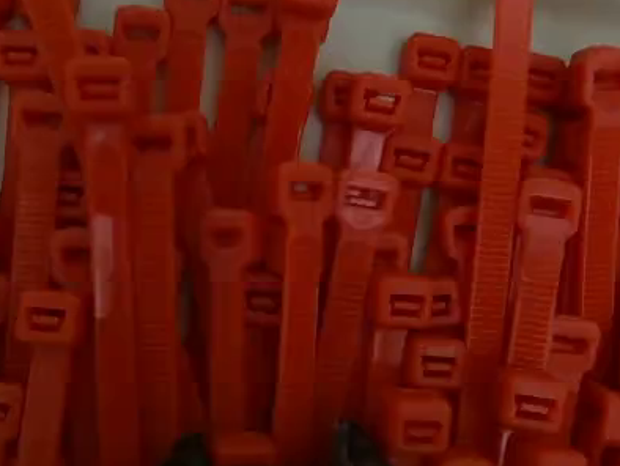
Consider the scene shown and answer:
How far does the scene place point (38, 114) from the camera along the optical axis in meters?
0.094

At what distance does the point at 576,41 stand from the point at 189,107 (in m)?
0.071

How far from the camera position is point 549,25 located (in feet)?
0.371

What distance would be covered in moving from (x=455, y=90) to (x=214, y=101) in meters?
0.042

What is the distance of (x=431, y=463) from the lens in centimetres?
9.0

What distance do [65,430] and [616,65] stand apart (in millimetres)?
102

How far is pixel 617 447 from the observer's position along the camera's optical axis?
9.9 cm

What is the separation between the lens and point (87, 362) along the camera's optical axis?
91 mm

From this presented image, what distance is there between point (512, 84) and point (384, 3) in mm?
26

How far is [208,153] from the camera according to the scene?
0.323 feet

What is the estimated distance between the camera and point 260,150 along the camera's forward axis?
10.1 centimetres

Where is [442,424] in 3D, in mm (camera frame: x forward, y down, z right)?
(89, 28, 19)

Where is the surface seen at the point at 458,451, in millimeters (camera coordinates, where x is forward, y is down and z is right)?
(93, 33, 22)

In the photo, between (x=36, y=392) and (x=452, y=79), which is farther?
(x=452, y=79)

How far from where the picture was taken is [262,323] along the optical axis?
3.69 inches
